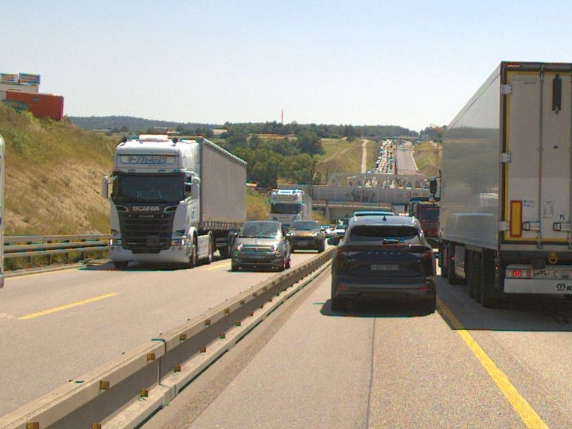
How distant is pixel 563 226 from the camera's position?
1717cm

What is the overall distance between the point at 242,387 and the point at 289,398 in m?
0.76

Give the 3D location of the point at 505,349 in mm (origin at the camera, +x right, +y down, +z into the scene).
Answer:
(2660, 1559, 13348)

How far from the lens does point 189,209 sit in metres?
35.3

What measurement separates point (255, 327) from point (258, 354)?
3.30 m

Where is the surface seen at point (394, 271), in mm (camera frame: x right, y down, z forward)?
(1777, 882, 18184)

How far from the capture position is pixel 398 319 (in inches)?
687

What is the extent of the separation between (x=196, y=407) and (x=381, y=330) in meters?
6.78

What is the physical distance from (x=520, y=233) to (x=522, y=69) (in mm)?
2444

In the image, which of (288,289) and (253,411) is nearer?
(253,411)

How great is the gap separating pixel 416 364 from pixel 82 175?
2490 inches

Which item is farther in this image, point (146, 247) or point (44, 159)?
point (44, 159)

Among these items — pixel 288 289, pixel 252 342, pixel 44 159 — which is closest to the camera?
pixel 252 342

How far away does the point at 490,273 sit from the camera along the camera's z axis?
19.8m

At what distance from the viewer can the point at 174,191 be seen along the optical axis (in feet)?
118

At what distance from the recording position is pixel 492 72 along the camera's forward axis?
18654 mm

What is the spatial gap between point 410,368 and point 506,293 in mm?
8619

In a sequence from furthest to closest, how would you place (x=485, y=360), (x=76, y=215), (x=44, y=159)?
(x=44, y=159), (x=76, y=215), (x=485, y=360)

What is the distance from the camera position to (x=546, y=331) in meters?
15.7

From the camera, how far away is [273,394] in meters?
9.89

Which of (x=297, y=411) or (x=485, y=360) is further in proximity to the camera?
(x=485, y=360)

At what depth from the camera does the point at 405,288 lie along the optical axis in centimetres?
1795

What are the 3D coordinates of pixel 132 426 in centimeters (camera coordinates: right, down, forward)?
(-106, 140, 790)
